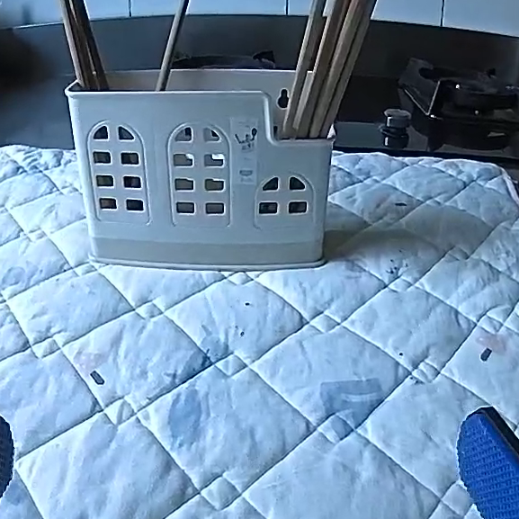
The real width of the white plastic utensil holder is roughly 18.6 cm.
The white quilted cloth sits 25.9 cm from the camera.
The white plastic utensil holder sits 39.7 cm from the camera.
